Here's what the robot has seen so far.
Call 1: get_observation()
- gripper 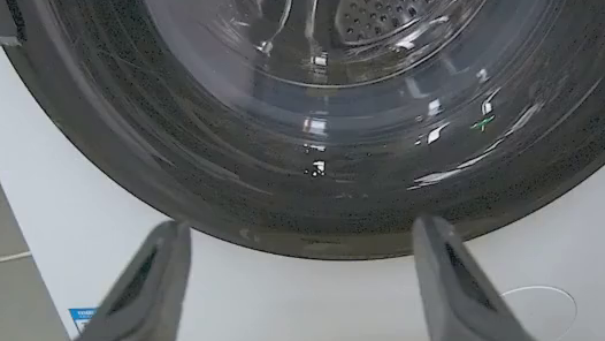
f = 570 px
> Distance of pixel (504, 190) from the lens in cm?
44.2cm
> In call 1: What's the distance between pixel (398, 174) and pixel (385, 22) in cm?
12.5cm
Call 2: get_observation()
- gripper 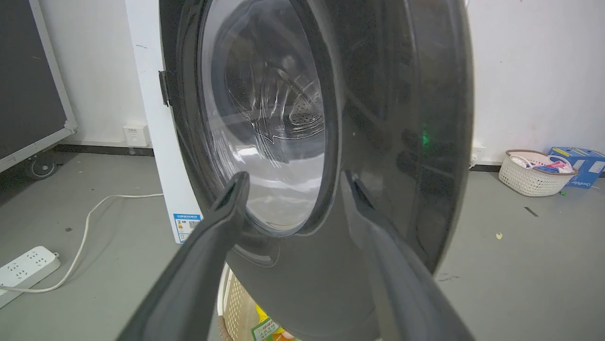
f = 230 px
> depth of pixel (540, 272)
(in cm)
70.5cm
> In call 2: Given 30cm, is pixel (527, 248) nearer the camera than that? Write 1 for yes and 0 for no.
0
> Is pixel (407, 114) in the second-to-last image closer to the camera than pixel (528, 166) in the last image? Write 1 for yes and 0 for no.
1
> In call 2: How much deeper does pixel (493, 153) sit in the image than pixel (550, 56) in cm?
25.2cm
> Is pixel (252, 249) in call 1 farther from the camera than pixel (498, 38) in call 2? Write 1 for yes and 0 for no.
0
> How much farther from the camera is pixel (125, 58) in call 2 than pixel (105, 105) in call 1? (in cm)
48.2cm
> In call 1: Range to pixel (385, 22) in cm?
46.5cm
